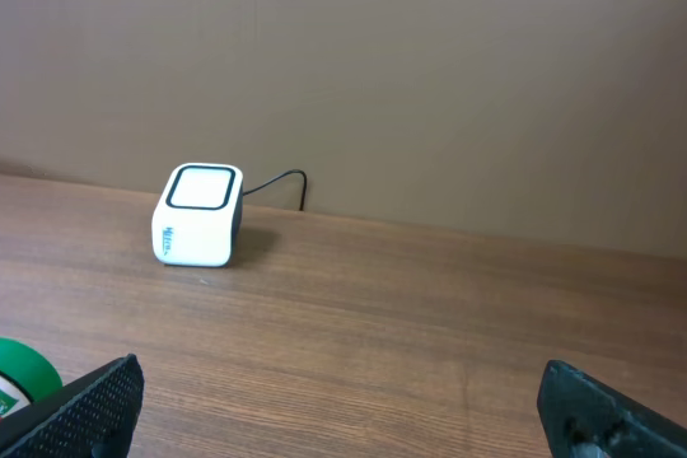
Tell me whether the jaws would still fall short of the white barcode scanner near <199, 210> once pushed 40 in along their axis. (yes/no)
No

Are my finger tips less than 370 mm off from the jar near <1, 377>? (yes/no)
Yes

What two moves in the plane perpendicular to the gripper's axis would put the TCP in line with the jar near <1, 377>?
Left 8.0 in, down 4.4 in

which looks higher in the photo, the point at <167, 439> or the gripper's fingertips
The gripper's fingertips

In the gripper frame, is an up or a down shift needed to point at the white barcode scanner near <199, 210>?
Down

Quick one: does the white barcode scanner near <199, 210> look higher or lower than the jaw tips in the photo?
Higher

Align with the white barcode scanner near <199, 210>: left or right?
Left

